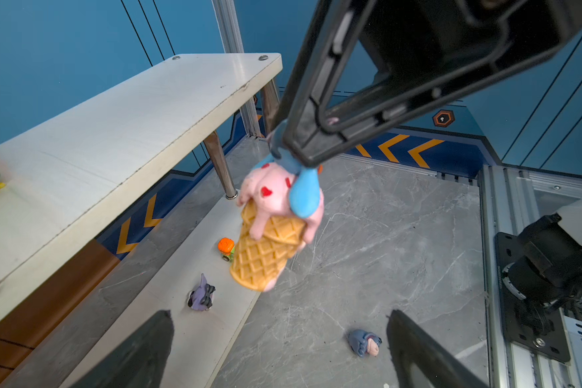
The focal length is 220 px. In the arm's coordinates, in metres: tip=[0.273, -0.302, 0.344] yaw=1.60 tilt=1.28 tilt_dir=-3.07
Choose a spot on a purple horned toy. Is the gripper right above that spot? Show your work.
Purple horned toy: at (199, 297)
Going straight down, the gripper lands: below the image
Offset right in the image: about -0.159 m
Offset up in the image: about 0.114 m
Image right, in the arm's axes = (cos(yaw), sin(yaw)) = (cos(1.60), sin(1.60)) = (-0.029, 1.000)
Image up, in the arm's axes = (-sin(yaw), cos(yaw)) = (-1.000, -0.029)
Move = offset right * image right + offset up * image up = -0.159 * (-0.029, 1.000) + 0.114 * (-1.000, -0.029) = (-0.109, -0.162) m
Target = tip + move = (0.273, -0.302) + (-0.109, -0.162) = (0.164, -0.464) m
Length of the move = sqrt((-0.109)^2 + (-0.162)^2) = 0.195 m
Lined up (within 0.02 m)? 0.195 >= 0.02, so no
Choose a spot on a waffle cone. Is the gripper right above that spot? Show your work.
Waffle cone: at (261, 256)
Going straight down, the gripper lands: below the image
Offset right in the image: about -0.006 m
Offset up in the image: about 0.016 m
Image right, in the arm's axes = (cos(yaw), sin(yaw)) = (cos(1.60), sin(1.60)) = (-0.029, 1.000)
Image up, in the arm's axes = (-sin(yaw), cos(yaw)) = (-1.000, -0.029)
Move = offset right * image right + offset up * image up = -0.006 * (-0.029, 1.000) + 0.016 * (-1.000, -0.029) = (-0.016, -0.006) m
Target = tip + move = (0.273, -0.302) + (-0.016, -0.006) = (0.257, -0.308) m
Length of the move = sqrt((-0.016)^2 + (-0.006)^2) = 0.017 m
Lined up (within 0.02 m)? 0.017 < 0.02, so yes
